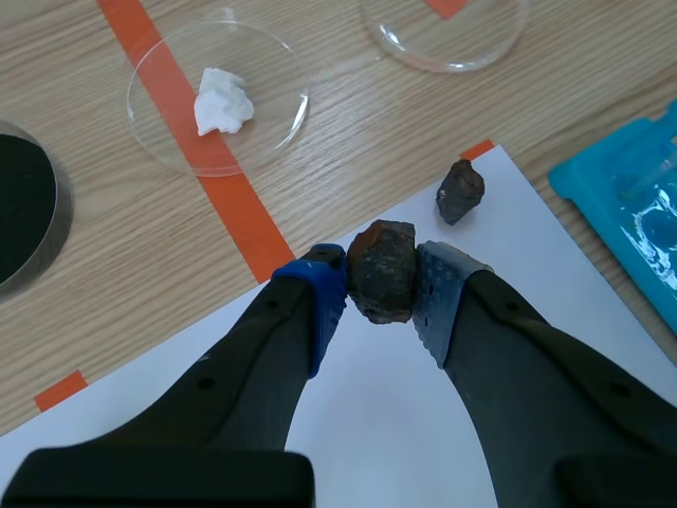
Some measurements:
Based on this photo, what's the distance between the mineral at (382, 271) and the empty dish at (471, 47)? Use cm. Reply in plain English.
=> roughly 17.0 cm
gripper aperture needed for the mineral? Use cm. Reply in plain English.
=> Something like 2.0 cm.
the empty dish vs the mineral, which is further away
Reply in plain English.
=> The empty dish sits farther back.
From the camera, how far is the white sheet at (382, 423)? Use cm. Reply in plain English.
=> 17.2 cm from the camera.
